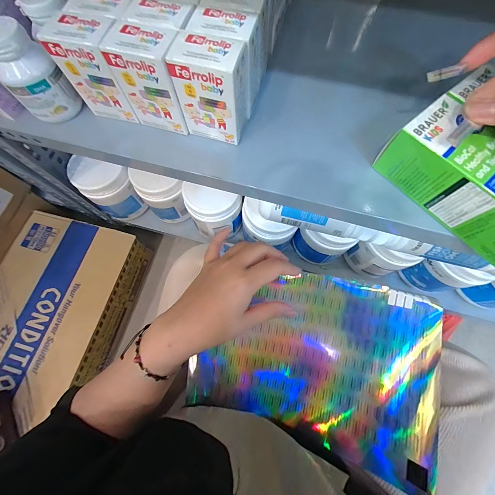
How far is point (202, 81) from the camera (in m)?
0.23
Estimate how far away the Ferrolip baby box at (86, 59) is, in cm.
26.4
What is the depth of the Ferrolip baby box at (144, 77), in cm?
25.4
